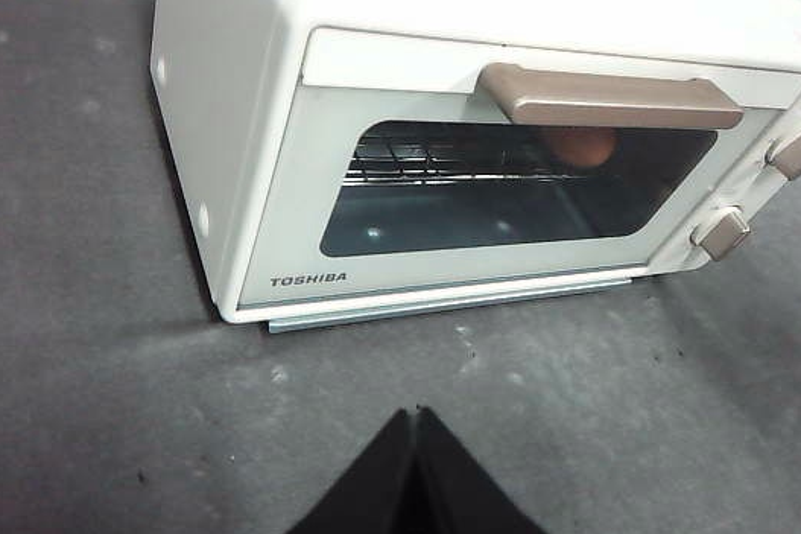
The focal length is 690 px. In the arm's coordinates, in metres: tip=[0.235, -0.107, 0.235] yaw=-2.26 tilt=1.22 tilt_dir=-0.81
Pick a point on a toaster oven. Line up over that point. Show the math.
Toaster oven: pixel (432, 101)
Spot straight below the gripper: below the picture
Error right in the picture ~ 0.016 m
Error up in the picture ~ 0.180 m
Picture right, in the arm's axes = (cos(yaw), sin(yaw)) = (cos(-2.26), sin(-2.26)) = (-0.636, -0.772)
Picture up, in the arm's axes = (-sin(yaw), cos(yaw)) = (0.772, -0.636)
Move = error right * picture right + error up * picture up = 0.016 * (-0.636, -0.772) + 0.180 * (0.772, -0.636) = (0.129, -0.127) m
Goal = tip + move = (0.235, -0.107) + (0.129, -0.127) = (0.364, -0.234) m
Distance to move = sqrt(0.129**2 + (-0.127)**2) = 0.181 m
Already lined up (within 0.02 m)? 0.181 >= 0.02, so no
